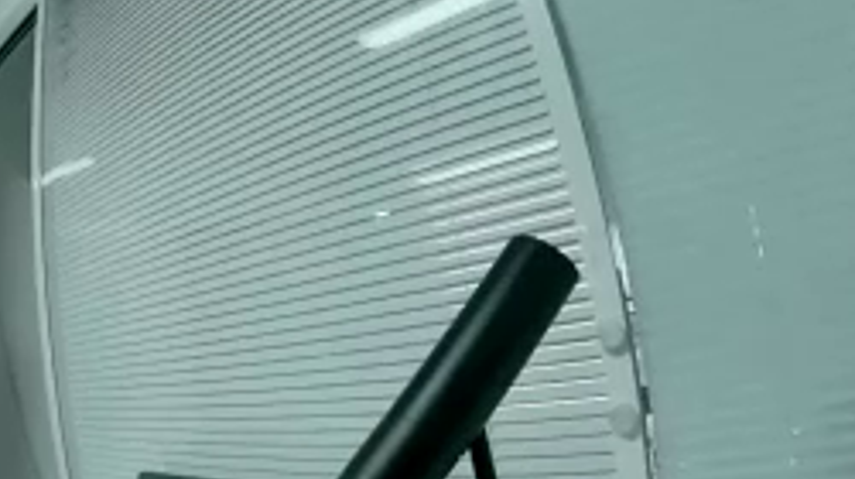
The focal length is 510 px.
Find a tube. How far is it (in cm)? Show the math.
Pixel: (453, 374)
Opposite edges: (424, 362), (494, 412)
Size in the image = sqrt((494 - 424)^2 + (412 - 362)^2) = 86 px
Physical size ≈ 4.3 cm
Depth = focal length * physical size / size in the image = 510 * 4.3 / 86 = 25.5 cm
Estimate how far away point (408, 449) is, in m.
0.24
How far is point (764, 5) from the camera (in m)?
0.45
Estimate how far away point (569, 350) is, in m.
0.56
